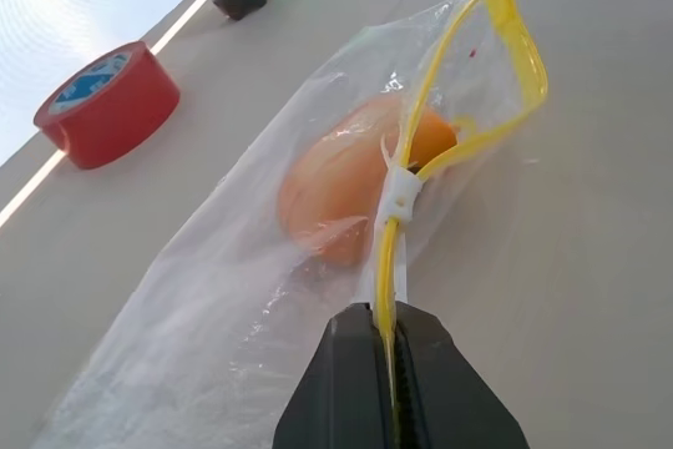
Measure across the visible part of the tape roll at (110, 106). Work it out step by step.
Actual size ≈ 10.3 cm
Edges: (58, 146), (162, 67)
Size in the image = √((162 − 58)² + (146 − 67)²) = 131 px
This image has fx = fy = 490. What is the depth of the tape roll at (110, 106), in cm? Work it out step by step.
Depth = focal length × actual size / size in the image = 490 × 10.3 / 131 = 38.5 cm
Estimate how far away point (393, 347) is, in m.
0.083
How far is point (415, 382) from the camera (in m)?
0.071
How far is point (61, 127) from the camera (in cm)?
36.7
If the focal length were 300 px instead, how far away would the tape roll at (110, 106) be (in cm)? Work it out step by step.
Depth = focal length × actual size / size in the image = 300 × 10.3 / 131 = 23.6 cm
